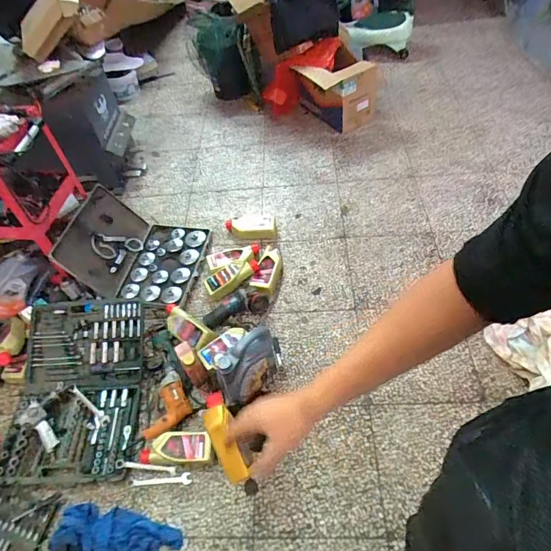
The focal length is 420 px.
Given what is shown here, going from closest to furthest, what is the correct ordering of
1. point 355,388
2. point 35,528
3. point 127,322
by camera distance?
point 355,388
point 35,528
point 127,322

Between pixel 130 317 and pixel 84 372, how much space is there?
26.4cm

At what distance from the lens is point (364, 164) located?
7.333 feet

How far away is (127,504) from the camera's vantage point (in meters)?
1.321

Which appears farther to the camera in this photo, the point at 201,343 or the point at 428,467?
the point at 201,343

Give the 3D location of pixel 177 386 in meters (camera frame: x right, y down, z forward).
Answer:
(-0.350, 0.396, 1.482)

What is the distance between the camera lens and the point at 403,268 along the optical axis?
180.6cm

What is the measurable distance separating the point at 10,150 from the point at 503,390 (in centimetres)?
186.8

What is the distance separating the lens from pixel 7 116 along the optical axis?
137.8 centimetres

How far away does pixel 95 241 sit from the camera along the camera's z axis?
1.816 m

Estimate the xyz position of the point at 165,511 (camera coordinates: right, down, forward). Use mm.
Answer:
(-344, 734, 1302)

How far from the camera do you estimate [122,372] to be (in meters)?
1.555

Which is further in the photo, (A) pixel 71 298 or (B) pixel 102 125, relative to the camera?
(B) pixel 102 125

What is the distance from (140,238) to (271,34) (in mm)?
1416

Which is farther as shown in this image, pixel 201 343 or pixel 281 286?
pixel 281 286

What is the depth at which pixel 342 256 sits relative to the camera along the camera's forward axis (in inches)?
72.95

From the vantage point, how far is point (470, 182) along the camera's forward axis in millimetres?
2080

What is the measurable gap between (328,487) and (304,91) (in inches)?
82.75

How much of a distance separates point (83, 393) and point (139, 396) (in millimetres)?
207

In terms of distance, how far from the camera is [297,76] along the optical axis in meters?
2.381

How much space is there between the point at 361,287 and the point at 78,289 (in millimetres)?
1208

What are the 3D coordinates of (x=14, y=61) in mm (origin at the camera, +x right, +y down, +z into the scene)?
(-1163, -956, 1814)

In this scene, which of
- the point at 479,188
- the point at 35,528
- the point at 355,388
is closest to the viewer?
the point at 355,388
